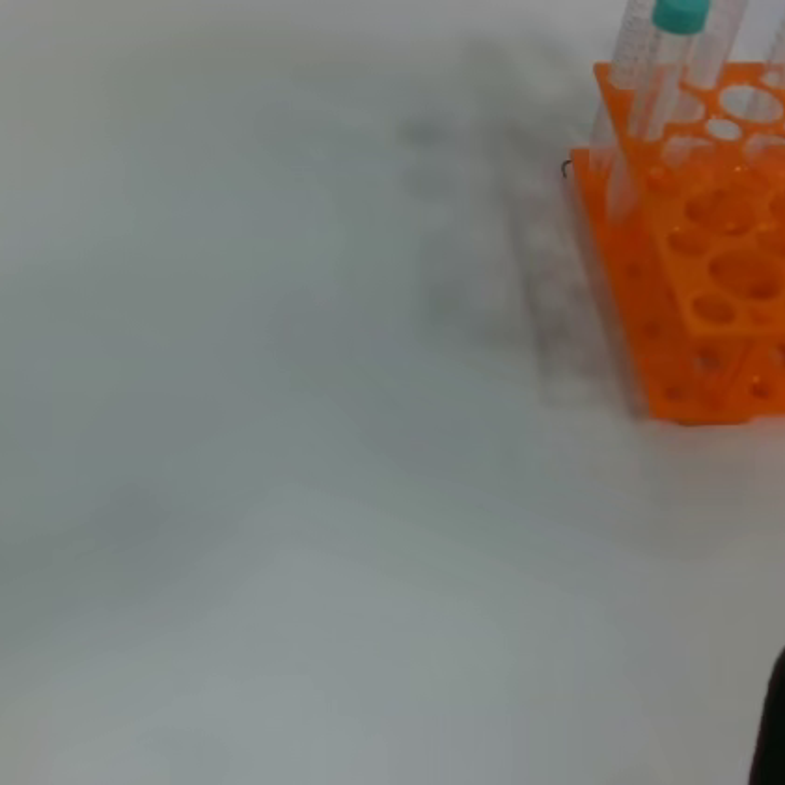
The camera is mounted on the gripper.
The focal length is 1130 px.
- the rack at column 739, row 260 left/right of gripper: right
- the rack at column 739, row 260 along-axis offset from the gripper tips: 31.2 cm
